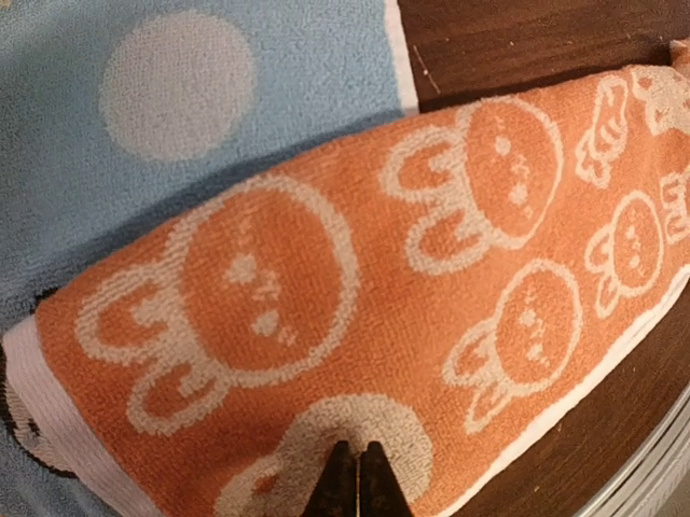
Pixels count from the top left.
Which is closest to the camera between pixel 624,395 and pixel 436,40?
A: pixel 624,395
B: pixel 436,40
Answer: B
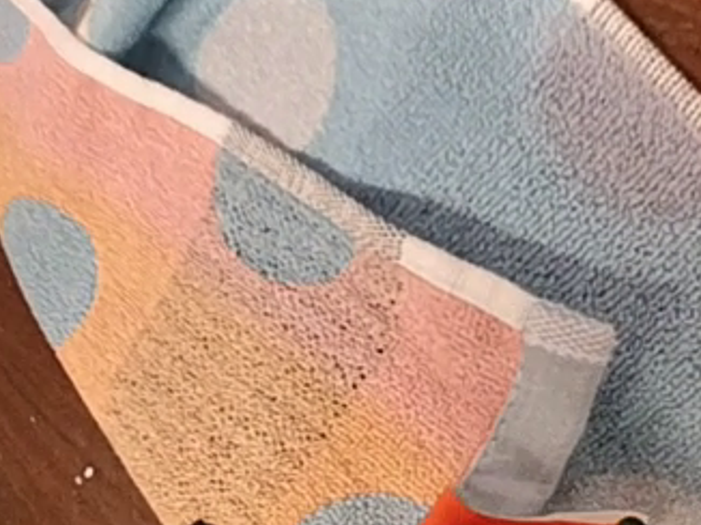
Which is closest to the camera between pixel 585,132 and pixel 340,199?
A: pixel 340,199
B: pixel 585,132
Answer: B
